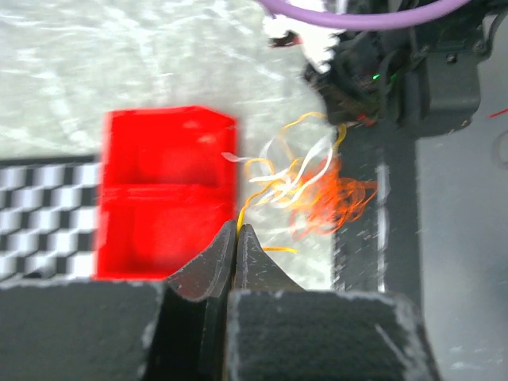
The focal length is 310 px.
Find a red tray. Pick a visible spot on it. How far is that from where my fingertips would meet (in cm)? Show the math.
Where the fingertips would meet: pixel (240, 229), depth ≈ 14.9 cm
Red tray: pixel (167, 202), depth ≈ 42.1 cm
Forward = object depth - fingertip depth = 42.1 - 14.9 = 27.2 cm
Right of the fingertips ≈ -11.0 cm
Down from the fingertips ≈ -0.5 cm
Total distance = sqrt(forward^2 + right^2 + down^2) = sqrt(27.2^2 + (-11.0)^2 + (-0.5)^2) = 29.3 cm
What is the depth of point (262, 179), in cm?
47.7
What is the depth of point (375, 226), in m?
0.44
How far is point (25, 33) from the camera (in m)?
0.58
